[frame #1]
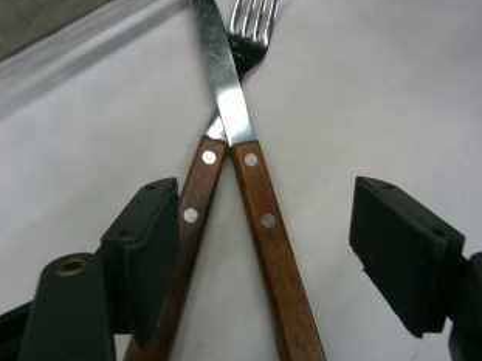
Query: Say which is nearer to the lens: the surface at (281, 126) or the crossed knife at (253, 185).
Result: The crossed knife at (253, 185) is the nearer one.
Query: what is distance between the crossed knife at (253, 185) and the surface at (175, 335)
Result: It comes to 0.067 metres.
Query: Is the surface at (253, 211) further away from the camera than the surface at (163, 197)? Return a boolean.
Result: true
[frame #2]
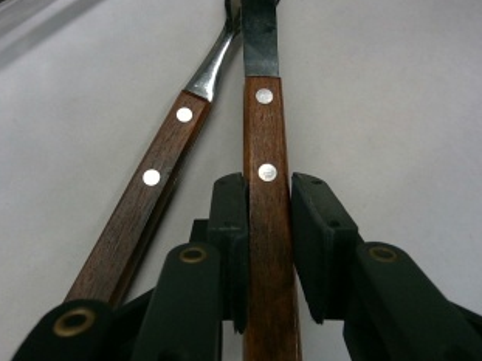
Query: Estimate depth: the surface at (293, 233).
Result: It's roughly 0.088 metres from the lens.
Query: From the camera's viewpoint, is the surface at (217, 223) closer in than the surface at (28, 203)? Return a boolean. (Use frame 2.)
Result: true
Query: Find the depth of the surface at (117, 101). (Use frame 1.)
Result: Its depth is about 0.159 metres.
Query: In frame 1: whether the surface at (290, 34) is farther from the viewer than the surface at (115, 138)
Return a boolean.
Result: true
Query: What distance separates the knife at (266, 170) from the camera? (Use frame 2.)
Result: It's about 0.092 metres away.
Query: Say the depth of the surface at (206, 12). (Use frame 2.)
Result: The surface at (206, 12) sits about 0.150 metres away.
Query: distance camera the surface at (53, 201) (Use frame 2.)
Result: Looks like 0.123 metres.
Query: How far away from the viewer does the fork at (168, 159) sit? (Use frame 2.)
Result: About 0.103 metres from the camera.
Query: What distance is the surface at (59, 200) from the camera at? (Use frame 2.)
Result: About 0.124 metres.
